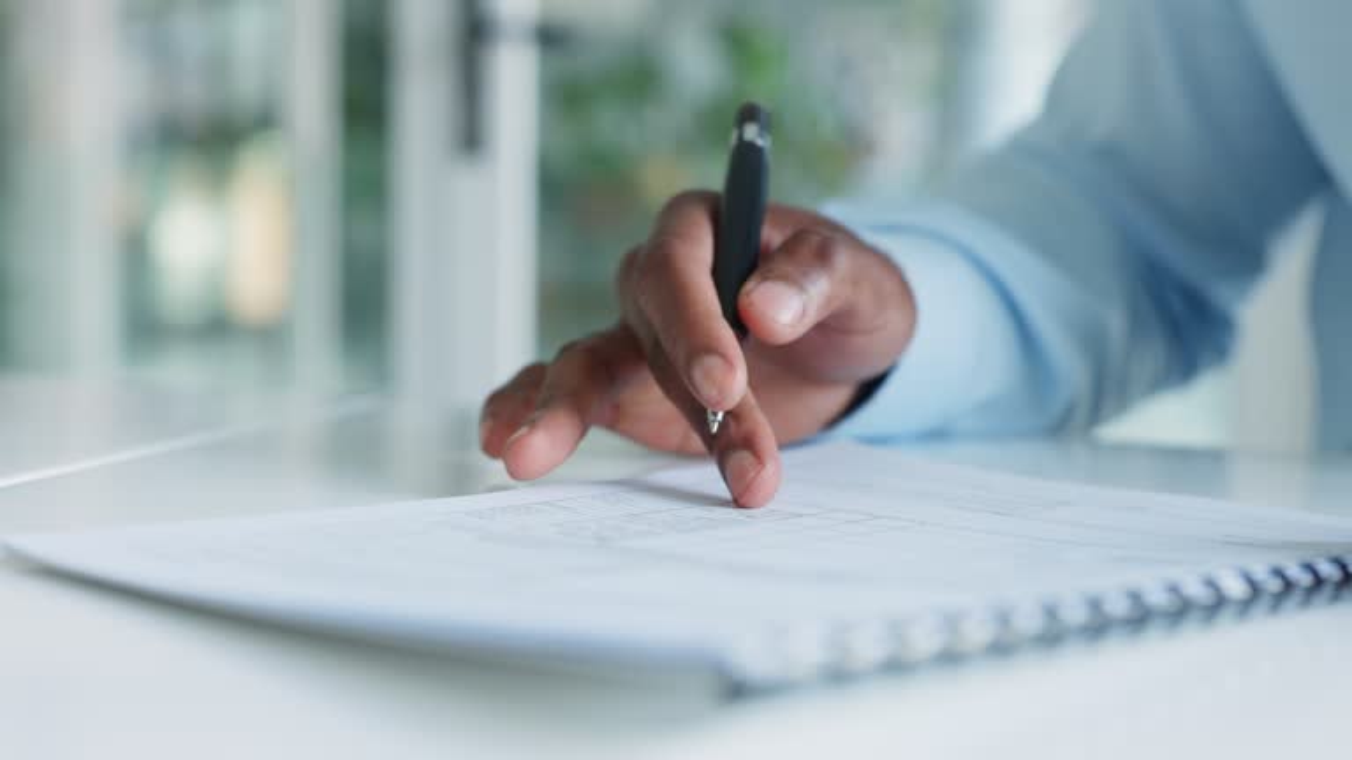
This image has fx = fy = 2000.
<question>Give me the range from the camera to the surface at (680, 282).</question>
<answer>about 75.6 cm</answer>
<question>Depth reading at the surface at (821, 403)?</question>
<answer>about 90.5 cm</answer>
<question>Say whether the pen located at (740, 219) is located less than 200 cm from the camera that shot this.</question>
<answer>yes</answer>
